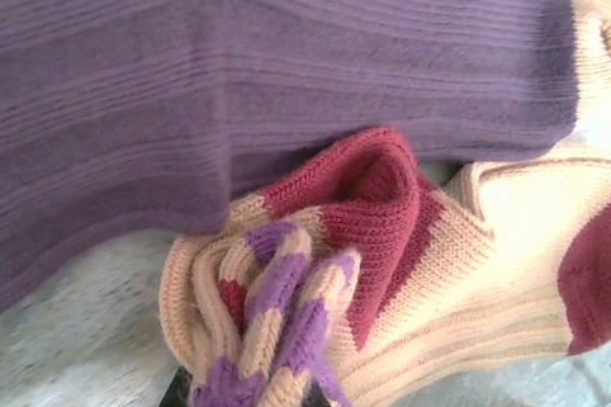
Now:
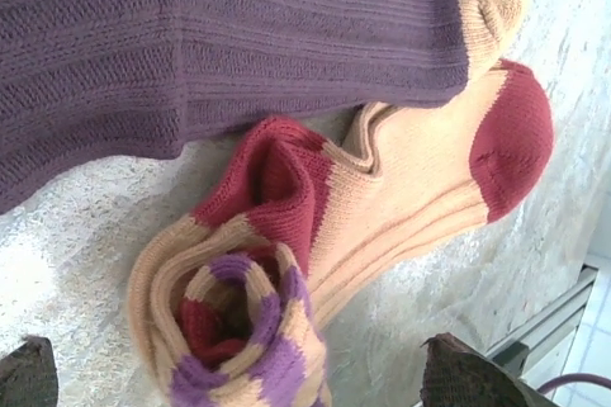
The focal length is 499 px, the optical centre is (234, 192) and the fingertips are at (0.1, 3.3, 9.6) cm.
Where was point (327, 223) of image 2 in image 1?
[413, 285]
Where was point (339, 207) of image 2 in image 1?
[436, 267]
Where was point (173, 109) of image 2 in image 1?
[214, 174]
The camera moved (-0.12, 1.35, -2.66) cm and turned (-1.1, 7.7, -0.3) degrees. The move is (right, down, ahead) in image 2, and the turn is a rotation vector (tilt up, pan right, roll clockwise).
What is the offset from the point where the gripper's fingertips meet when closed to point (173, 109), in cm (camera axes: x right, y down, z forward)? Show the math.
Same point in image 1: (214, 174)
Lens distortion: small
Without the rotation = (214, 174) rotated by (1.1, -7.7, 0.3) degrees = (146, 164)
Disparity in y = 164 - 109 = 55 px
Pixels from centre = 164 - 192 = -28 px
Depth = (focal length × move down - pixels from centre × move ahead) / disparity = (499 × 1.35 - (-28) × (-2.66)) / 55 = (673.65 - 74.48) / 55 = 599.17 / 55 = 10.9 cm
Right of the camera = (x - centre x) × depth / focal length = (173 - 234) × 10.9 / 499 = -1.3 cm
Down from the camera = (y - centre y) × depth / focal length = (109 - 192) × 10.9 / 499 = -1.8 cm
From the fingertips = (right, down, depth) - fingertips = (-1.3, -1.8, 10.9) - (0.1, 3.3, 9.6) = (-1.4, -5.1, 1.3) cm
Between the fingers? no
